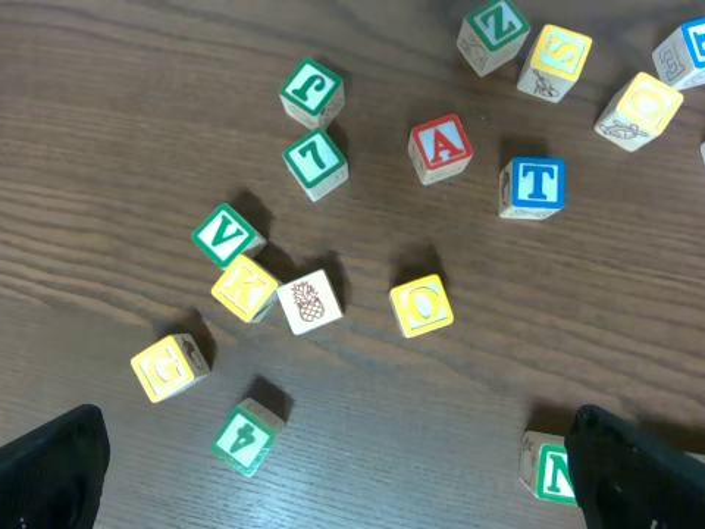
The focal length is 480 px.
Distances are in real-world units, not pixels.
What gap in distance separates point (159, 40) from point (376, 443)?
315 mm

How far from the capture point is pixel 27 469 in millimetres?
72

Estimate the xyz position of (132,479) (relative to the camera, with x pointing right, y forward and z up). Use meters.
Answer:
(-0.141, 0.299, -0.138)

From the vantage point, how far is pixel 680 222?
308 mm

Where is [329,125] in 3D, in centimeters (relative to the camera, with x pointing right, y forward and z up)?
(-1.6, 32.3, 9.4)

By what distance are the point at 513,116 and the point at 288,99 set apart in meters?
0.148

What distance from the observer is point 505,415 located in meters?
0.297

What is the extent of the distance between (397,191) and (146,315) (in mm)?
185

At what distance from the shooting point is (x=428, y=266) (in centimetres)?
30.9

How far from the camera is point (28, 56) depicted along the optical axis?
33.9 cm

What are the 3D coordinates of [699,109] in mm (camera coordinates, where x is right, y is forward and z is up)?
(225, 316, 100)

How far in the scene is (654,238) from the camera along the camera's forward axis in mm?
307

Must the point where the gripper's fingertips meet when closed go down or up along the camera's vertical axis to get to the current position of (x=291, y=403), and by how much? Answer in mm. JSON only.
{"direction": "down", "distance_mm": 54}

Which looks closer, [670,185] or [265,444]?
[265,444]

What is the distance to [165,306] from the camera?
31.2cm

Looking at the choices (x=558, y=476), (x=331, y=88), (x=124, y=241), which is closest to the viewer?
(x=558, y=476)

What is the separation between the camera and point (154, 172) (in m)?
0.324

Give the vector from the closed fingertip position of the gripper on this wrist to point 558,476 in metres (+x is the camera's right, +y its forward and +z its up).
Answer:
(0.117, 0.168, -0.082)

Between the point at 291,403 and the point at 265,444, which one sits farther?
the point at 291,403

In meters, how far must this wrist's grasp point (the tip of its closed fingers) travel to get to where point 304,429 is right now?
0.217

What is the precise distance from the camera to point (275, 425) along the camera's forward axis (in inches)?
11.23

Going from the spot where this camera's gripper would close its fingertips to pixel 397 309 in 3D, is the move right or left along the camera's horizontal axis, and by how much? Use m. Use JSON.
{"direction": "right", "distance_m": 0.031}

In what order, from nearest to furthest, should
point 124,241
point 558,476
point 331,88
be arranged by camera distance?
point 558,476 < point 331,88 < point 124,241

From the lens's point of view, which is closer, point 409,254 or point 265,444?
point 265,444

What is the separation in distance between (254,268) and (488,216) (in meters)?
0.152

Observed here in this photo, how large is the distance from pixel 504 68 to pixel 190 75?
0.217 meters

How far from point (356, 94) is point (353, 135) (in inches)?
1.16
